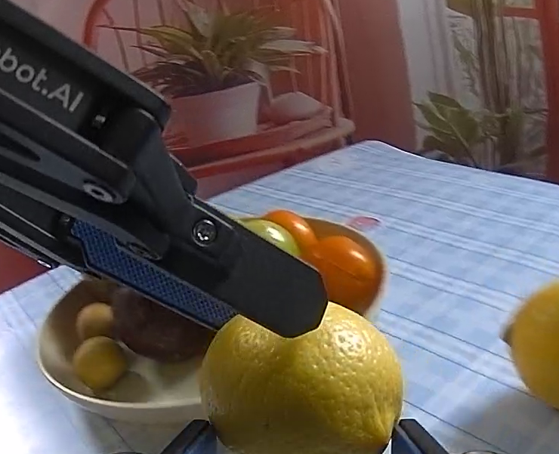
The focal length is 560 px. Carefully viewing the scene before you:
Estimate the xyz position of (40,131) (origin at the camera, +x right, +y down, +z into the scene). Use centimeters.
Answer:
(-3.8, -1.6, 8.4)

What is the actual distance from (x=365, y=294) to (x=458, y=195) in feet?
0.62

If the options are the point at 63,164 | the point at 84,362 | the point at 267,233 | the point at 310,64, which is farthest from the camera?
the point at 310,64

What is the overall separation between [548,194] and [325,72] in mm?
545

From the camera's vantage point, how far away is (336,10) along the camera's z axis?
859mm

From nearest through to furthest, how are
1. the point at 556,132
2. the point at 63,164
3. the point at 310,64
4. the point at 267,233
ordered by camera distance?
the point at 63,164
the point at 267,233
the point at 310,64
the point at 556,132

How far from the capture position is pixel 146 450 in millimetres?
226

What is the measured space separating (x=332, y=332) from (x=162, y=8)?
784mm

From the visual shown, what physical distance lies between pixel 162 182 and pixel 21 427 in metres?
0.22

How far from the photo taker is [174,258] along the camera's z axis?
120mm

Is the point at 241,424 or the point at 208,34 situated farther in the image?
the point at 208,34

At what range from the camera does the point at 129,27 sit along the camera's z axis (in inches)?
31.48

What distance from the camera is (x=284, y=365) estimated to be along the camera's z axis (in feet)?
0.41

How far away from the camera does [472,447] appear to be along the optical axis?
0.632 ft

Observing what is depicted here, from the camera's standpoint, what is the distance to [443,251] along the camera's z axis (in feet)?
1.14

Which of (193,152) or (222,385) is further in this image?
(193,152)

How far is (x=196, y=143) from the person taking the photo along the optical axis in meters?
0.88

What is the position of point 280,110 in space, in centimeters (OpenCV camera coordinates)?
(0.1, -18.6, 89.3)

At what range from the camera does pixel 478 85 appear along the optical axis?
94.3cm

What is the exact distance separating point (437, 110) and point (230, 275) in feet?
2.94

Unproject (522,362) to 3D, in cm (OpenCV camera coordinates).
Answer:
(9.3, 5.0, 19.7)

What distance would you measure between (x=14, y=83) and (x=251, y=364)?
0.08 metres

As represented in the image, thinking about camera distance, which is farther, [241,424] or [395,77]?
[395,77]
